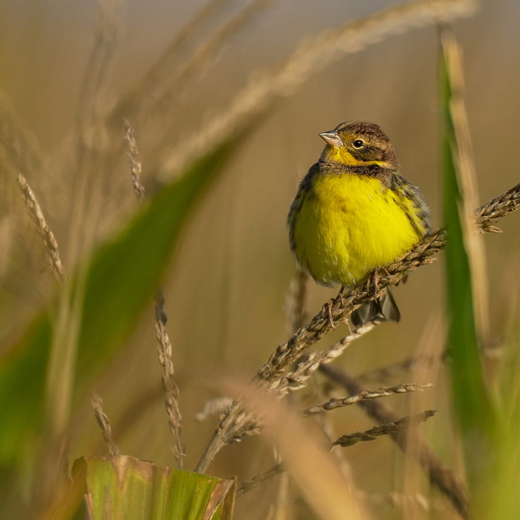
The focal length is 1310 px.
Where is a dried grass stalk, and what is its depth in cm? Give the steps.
Pixel: (169, 378)
Endpoints: (158, 294), (181, 467)
Apparent size = √((181 − 158)² + (467 − 294)²) = 175 px
Physical size ≈ 8.4 cm
Distance from the camera = focal length × physical size / apparent size = 1310 × 8.4 / 175 = 62.9 cm
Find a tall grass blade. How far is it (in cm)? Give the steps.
Pixel: (461, 285)
Endpoints: (442, 29), (474, 472)
Apparent size = √((474 − 442)² + (472 − 29)²) = 444 px
Physical size ≈ 20.2 cm
Distance from the camera = focal length × physical size / apparent size = 1310 × 20.2 / 444 = 59.6 cm
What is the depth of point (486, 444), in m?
0.586
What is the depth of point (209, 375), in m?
0.575
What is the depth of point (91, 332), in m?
0.574
